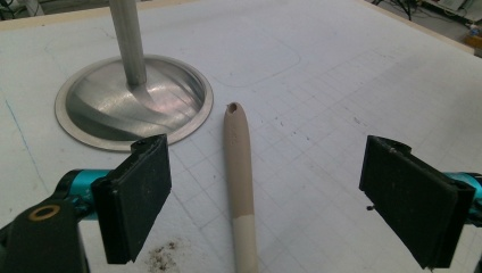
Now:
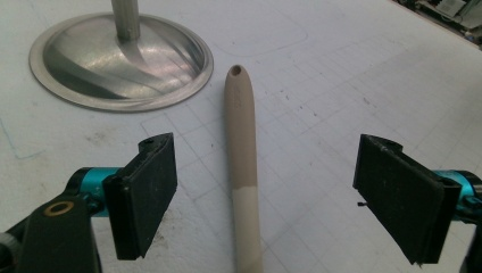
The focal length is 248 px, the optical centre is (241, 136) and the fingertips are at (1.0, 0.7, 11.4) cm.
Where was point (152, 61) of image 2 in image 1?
[160, 100]
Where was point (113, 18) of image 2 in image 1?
[123, 65]
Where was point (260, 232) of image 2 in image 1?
[258, 255]
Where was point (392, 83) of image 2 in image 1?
[382, 99]
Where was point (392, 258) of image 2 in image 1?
[380, 272]
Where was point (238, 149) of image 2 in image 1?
[236, 180]
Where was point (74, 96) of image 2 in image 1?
[94, 140]
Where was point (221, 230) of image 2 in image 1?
[224, 254]
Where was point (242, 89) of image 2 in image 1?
[238, 125]
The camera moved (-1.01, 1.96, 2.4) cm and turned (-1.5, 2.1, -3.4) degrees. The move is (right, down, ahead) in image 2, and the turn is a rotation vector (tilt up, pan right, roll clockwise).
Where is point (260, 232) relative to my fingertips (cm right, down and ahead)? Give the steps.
In image 1: (258, 255)
Lens distortion: small
With the camera's turn undone = (258, 255) rotated by (1.5, -2.1, 3.4) degrees = (242, 247)
Shift in x = 242 - 260 = -18 px
Pixels from centre = 242 - 241 = 1 px
Depth = (focal length * move right - pixels from centre * move ahead) / shift = (248 * (-1.01) - 1 * 2.4) / (-18) = (-250.48 - 2.4) / (-18) = -252.88 / (-18) = 14.0 cm
Right of the camera = (x - centre x) * depth / focal length = (260 - 241) * 14.0 / 248 = 1.1 cm
Down from the camera = (y - centre y) * depth / focal length = (232 - 136) * 14.0 / 248 = 5.4 cm
From the fingertips = (right, down, depth) - fingertips = (1.1, 5.4, 14.0) - (1.0, 0.7, 11.4) = (0.1, 4.7, 2.6) cm
If I closed now, would that point be between the fingertips? no
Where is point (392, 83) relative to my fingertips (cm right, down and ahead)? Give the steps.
In image 1: (382, 99)
Lens distortion: small
With the camera's turn undone = (382, 99) rotated by (1.5, -2.1, 3.4) degrees = (373, 101)
Shift in x = 373 - 392 = -19 px
Pixels from centre = 373 - 241 = 132 px
Depth = (focal length * move right - pixels from centre * move ahead) / shift = (248 * (-1.01) - 132 * 2.4) / (-19) = (-250.48 - 316.8) / (-19) = -567.28 / (-19) = 29.9 cm
Right of the camera ≈ 18.5 cm
Down from the camera ≈ -6.4 cm
From the fingertips = (right, down, depth) - fingertips = (18.5, -6.4, 29.9) - (1.0, 0.7, 11.4) = (17.5, -7.1, 18.5) cm
If I closed now, would that point be between the fingertips? no
